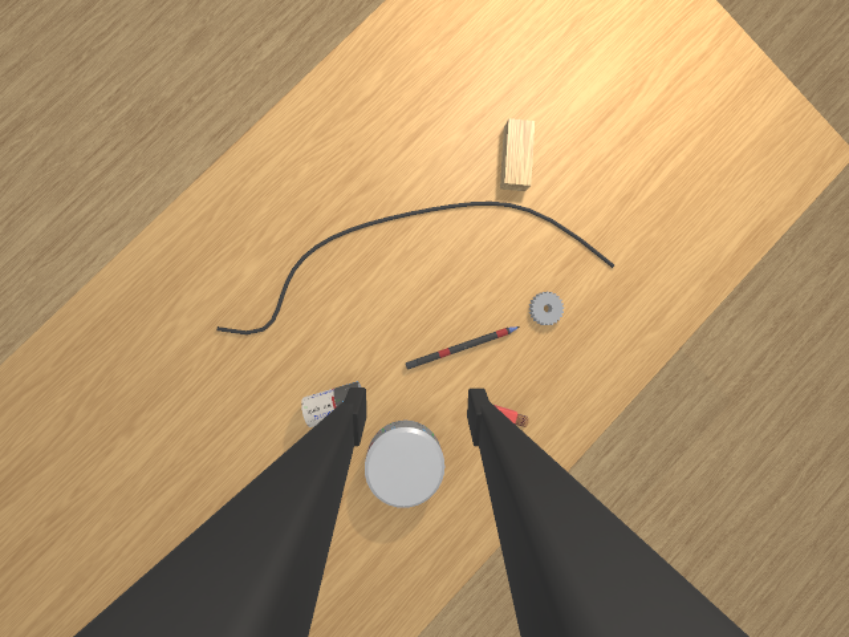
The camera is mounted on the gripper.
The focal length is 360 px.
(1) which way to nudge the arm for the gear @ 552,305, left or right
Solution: Right
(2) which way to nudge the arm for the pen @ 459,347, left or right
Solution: Right
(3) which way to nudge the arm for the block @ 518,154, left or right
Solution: Right
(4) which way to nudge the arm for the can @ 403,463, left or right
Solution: Left
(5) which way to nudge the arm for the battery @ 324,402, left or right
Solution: Left
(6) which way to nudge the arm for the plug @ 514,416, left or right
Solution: Right
